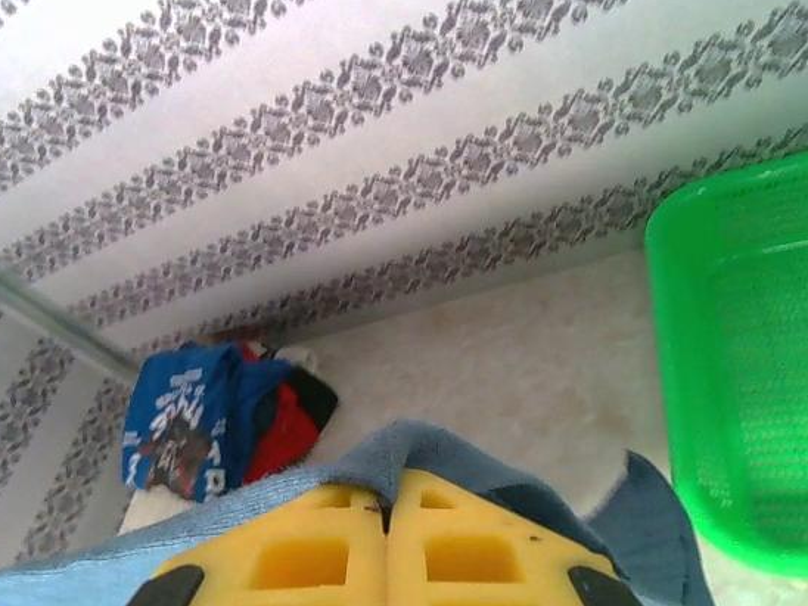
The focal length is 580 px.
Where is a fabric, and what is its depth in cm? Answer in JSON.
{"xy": [189, 435], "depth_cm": 75.7}
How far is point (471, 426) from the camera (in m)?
0.678
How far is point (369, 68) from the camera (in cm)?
57.2
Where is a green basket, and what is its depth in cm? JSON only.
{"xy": [749, 246], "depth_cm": 60.7}
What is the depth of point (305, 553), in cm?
7.2
